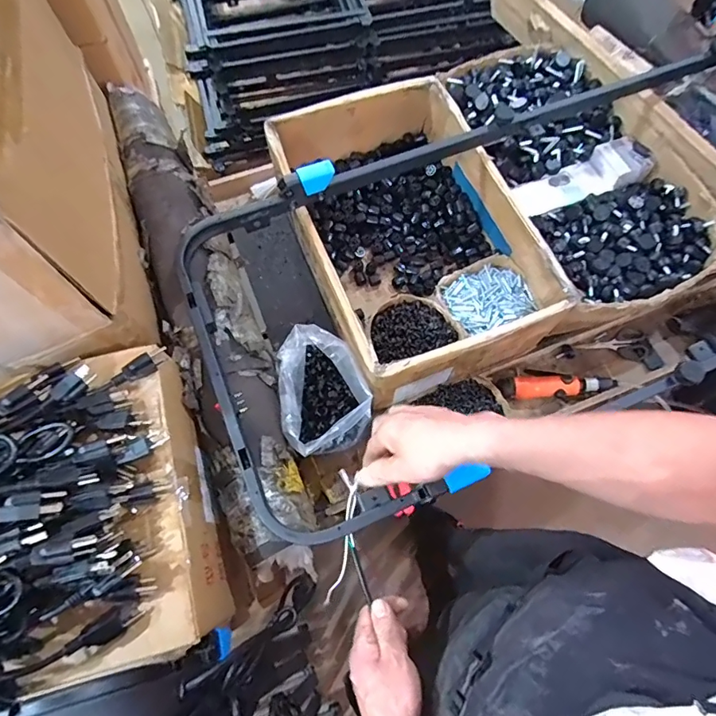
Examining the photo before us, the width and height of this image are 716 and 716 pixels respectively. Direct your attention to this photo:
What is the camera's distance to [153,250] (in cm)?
73.6

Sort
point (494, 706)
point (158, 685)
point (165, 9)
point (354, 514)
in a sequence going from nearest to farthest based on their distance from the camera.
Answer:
1. point (494, 706)
2. point (158, 685)
3. point (354, 514)
4. point (165, 9)

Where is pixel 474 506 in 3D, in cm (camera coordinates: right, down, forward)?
(33.5, 42.6, 133.3)

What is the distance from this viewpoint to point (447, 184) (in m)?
0.935

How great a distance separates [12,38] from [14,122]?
0.118 meters

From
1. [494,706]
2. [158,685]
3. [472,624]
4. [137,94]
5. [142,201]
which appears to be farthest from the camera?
[137,94]

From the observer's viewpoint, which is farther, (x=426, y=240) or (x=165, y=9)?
(x=165, y=9)

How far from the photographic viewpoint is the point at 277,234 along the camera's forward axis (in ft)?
3.140

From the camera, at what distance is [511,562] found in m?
0.537

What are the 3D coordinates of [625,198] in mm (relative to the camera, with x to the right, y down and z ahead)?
(508, -303, 881)

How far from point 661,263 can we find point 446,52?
167.4 centimetres

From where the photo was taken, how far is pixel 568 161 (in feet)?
3.063

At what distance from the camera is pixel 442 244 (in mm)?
919

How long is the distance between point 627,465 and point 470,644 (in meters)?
0.225

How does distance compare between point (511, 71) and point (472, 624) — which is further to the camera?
point (511, 71)

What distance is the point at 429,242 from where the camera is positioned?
36.17 inches

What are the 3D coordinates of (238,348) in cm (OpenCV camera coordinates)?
(-17.1, -1.4, 66.1)

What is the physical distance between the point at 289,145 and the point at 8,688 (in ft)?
2.813

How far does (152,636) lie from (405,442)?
1.047 feet

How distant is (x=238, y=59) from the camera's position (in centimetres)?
148.8

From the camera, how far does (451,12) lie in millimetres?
1555

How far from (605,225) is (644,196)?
13.2 cm

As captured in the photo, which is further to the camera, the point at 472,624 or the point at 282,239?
the point at 282,239
